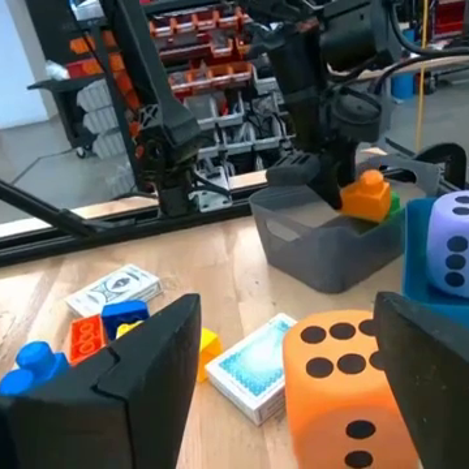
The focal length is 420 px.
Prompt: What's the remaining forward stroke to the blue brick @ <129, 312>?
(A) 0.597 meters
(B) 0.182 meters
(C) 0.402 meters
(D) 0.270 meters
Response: (D) 0.270 meters

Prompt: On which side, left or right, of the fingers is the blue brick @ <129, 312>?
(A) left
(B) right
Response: (A) left

